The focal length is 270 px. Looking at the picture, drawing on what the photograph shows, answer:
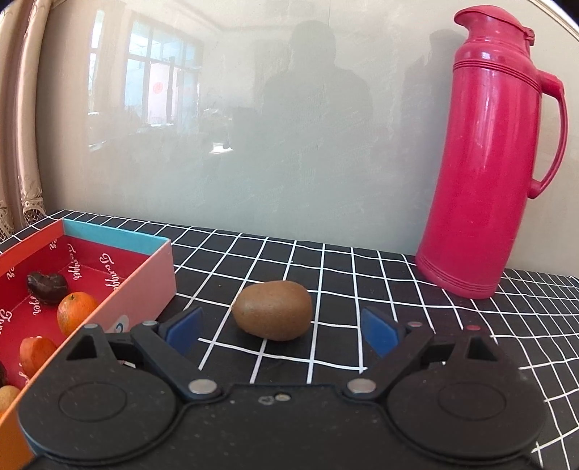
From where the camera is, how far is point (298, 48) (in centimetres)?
30.2

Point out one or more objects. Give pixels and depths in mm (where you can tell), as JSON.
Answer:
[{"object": "brown kiwi", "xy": [272, 310], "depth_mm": 182}, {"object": "red box", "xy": [145, 278], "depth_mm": 185}, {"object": "tall red thermos jug", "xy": [485, 156], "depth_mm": 225}, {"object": "dark fruit", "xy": [47, 287]}]

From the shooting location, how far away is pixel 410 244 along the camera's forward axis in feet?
1.281

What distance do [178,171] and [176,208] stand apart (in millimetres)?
65

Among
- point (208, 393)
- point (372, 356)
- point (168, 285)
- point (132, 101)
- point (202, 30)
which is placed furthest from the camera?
point (132, 101)

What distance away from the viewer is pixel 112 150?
406 millimetres

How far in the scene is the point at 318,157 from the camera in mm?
365

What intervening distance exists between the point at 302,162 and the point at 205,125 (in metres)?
0.159

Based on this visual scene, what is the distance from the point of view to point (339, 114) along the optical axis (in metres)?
0.335

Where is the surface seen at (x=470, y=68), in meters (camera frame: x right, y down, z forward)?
(0.214, -0.203, 0.200)

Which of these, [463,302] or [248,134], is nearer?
[463,302]

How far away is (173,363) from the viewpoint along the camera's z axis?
6.4cm

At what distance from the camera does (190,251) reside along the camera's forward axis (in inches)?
12.78

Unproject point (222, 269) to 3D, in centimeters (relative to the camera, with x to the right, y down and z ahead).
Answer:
(-6.8, 2.7, 29.5)

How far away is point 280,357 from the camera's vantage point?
0.192 metres

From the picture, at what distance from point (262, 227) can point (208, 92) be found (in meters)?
0.230

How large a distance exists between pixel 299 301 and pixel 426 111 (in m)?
0.322

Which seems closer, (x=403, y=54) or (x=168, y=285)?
(x=168, y=285)
